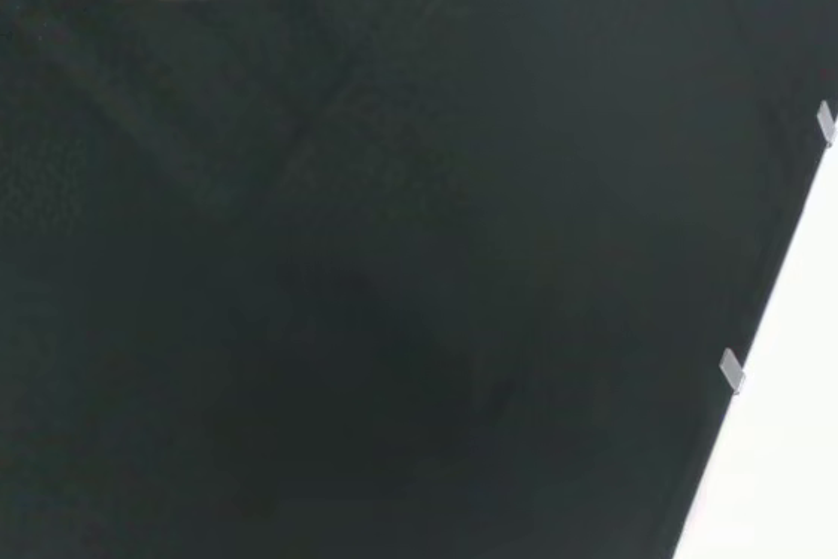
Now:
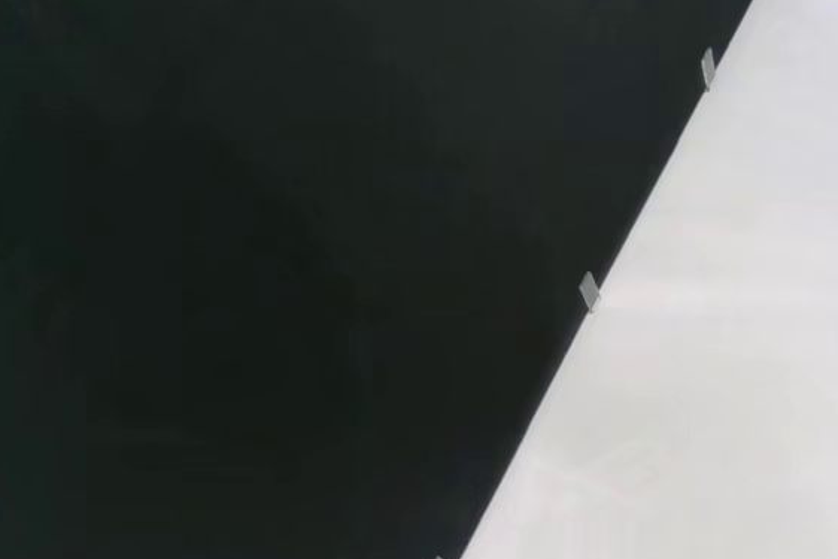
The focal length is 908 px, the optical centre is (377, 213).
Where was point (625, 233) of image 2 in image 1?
[762, 304]
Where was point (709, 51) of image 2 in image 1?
[824, 104]
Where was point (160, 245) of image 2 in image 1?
[262, 340]
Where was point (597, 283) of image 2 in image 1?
[739, 361]
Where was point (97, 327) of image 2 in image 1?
[206, 429]
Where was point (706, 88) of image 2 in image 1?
[827, 144]
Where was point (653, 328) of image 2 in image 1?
[810, 404]
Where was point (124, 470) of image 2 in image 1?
out of view
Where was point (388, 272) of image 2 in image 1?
[504, 357]
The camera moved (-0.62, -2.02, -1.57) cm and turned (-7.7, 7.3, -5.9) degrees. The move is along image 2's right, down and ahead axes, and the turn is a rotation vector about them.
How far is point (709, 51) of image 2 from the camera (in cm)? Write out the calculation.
Same point in image 1: (824, 104)
Lens distortion: small
Without the rotation = (824, 104) rotated by (7.7, -7.3, 5.9) degrees = (710, 27)
Shift in y = 27 - 51 = -24 px
Pixels from centre = 27 - 213 = -186 px
Depth = (focal length · move down - pixels from centre · move ahead) / shift = (908 · (-2.02) - (-186) · (-1.57)) / (-24) = (-1834.16 - 292.02) / (-24) = -2126.18 / (-24) = 88.6 cm
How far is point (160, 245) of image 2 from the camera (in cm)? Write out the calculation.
Same point in image 1: (262, 340)
Lens distortion: small
Without the rotation = (262, 340) rotated by (7.7, -7.3, 5.9) degrees = (137, 200)
Shift in y = 200 - 245 = -45 px
Pixels from centre = 200 - 213 = -13 px
Depth = (focal length · move down - pixels from centre · move ahead) / shift = (908 · (-2.02) - (-13) · (-1.57)) / (-45) = (-1834.16 - 20.41) / (-45) = -1854.57 / (-45) = 41.2 cm
